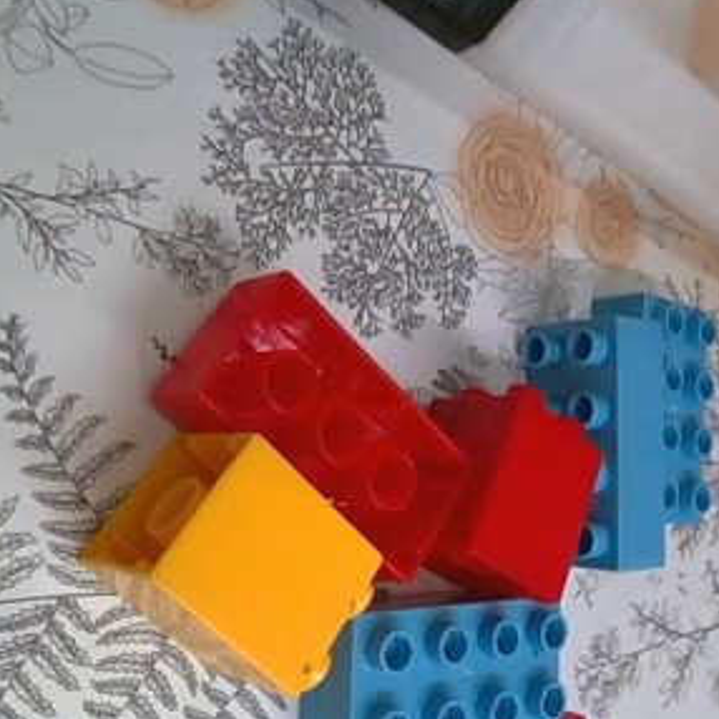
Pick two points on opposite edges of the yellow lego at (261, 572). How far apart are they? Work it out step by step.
True span ≈ 4.8 cm
Endpoints: (141, 478), (339, 633)
Apparent span = √((339 − 141)² + (633 − 478)²) = 251 px
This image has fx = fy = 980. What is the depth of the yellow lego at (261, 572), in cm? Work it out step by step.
Distance = focal length × true span / apparent span = 980 × 4.8 / 251 = 18.7 cm
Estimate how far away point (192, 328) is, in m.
0.203
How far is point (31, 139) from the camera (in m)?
0.183
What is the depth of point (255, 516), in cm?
17.4
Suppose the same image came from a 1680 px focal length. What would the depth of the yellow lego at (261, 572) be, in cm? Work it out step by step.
Distance = focal length × true span / apparent span = 1680 × 4.8 / 251 = 32.1 cm
